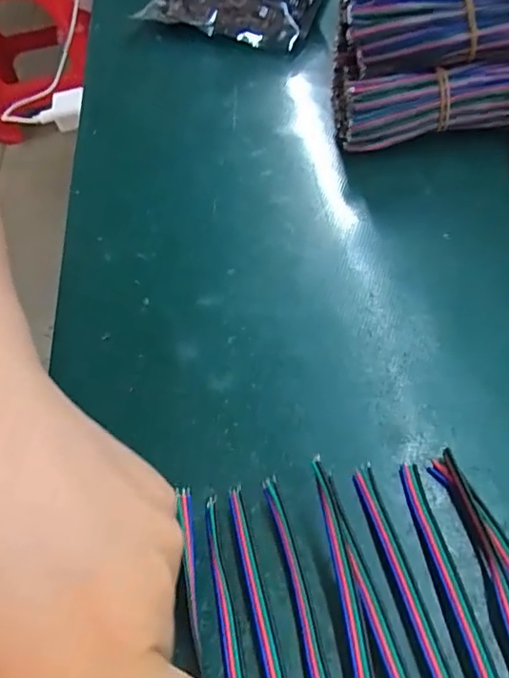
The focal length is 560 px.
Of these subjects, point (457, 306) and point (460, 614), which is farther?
point (457, 306)

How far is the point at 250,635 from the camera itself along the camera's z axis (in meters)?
0.19

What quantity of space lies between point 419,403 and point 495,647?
91mm

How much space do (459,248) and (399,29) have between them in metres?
0.13

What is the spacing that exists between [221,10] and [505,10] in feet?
0.72

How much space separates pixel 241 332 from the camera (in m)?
0.26

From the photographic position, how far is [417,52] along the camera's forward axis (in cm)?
31.4

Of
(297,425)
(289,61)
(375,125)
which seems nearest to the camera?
(297,425)

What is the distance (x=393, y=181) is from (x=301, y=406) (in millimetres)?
167

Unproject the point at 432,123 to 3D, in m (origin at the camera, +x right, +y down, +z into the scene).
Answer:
(0.103, -0.124, 0.326)

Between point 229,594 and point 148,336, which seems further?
point 148,336

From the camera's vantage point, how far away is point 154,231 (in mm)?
316

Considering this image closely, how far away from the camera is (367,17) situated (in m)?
0.31

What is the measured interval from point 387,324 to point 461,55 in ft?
0.55

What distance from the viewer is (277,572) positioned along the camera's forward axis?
19.6 cm

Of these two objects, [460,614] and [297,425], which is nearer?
[460,614]

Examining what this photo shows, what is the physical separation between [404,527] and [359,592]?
0.093 ft

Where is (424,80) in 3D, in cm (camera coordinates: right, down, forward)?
(9.6, -14.5, 31.8)

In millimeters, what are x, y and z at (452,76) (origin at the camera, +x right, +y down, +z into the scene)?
(111, -147, 317)

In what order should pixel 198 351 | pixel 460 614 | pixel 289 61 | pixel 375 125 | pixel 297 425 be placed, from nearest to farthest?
pixel 460 614, pixel 297 425, pixel 198 351, pixel 375 125, pixel 289 61

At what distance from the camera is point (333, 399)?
23.5 centimetres

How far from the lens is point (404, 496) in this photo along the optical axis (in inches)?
8.14

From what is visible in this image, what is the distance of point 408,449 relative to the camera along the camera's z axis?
21.8cm
